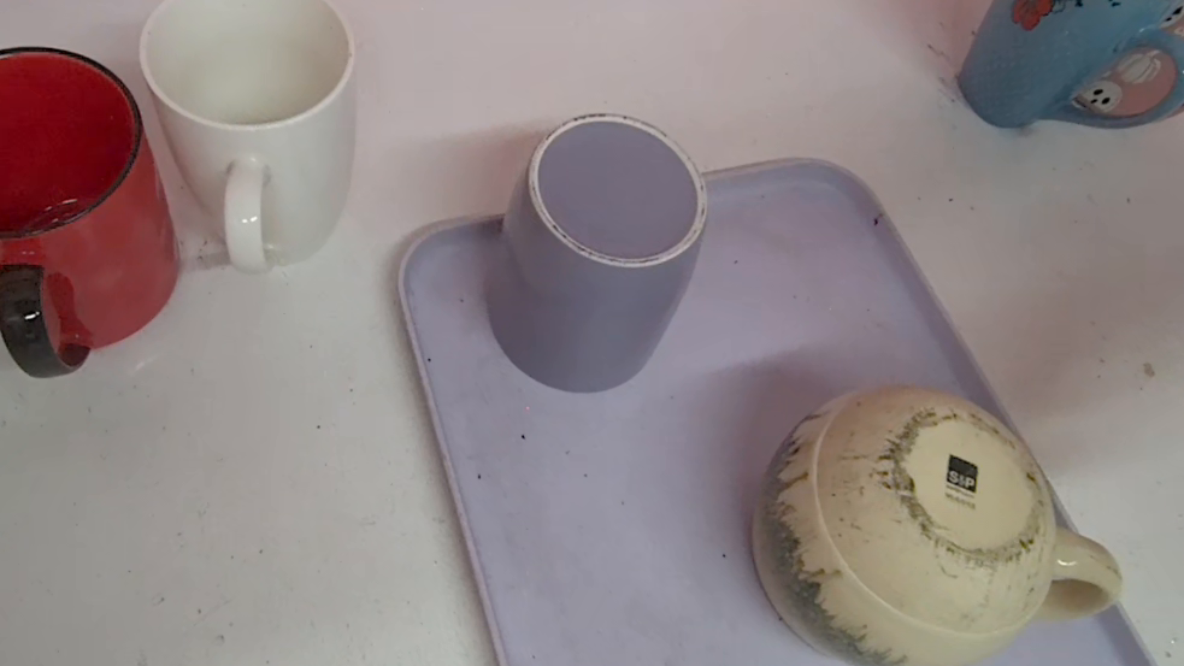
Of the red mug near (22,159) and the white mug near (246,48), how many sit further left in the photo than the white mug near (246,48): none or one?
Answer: One
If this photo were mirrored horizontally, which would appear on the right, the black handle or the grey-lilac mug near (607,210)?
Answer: The black handle
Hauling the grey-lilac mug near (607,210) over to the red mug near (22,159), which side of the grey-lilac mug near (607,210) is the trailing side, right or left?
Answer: Right
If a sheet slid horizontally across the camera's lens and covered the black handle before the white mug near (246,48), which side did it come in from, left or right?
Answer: Left
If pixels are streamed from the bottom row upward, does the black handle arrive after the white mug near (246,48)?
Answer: No
